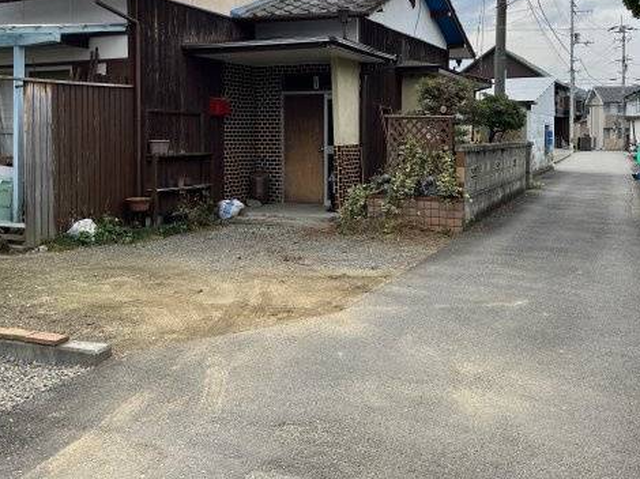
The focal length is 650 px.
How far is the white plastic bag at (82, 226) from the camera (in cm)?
875.8
